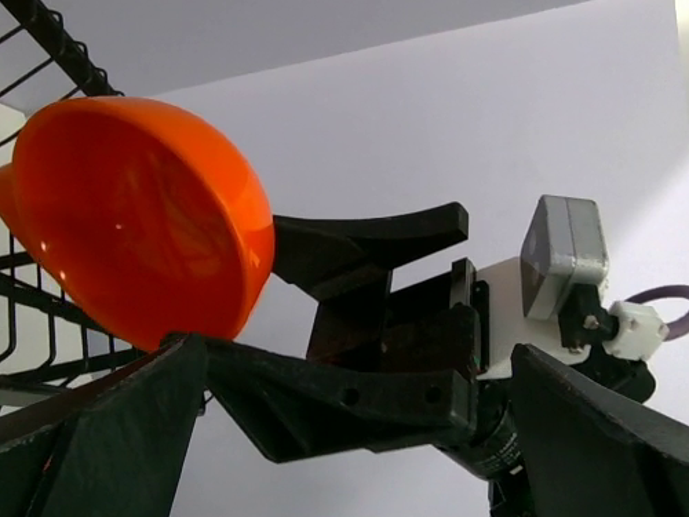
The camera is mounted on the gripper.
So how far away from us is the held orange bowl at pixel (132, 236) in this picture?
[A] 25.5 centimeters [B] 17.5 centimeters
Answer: [A] 25.5 centimeters
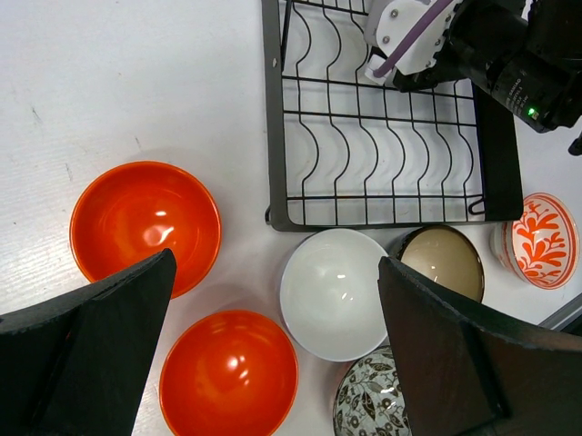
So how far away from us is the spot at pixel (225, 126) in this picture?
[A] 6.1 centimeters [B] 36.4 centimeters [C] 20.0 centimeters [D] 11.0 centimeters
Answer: [B] 36.4 centimeters
